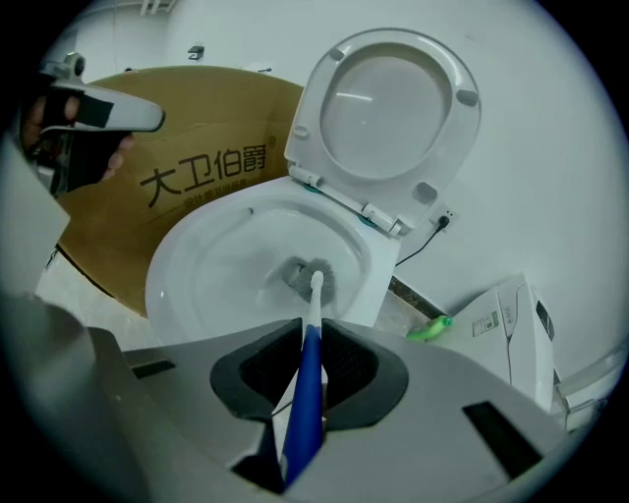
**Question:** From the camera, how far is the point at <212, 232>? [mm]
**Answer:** 256 mm

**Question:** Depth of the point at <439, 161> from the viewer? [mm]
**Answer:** 188 mm

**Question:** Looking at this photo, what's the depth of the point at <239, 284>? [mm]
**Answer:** 306 mm

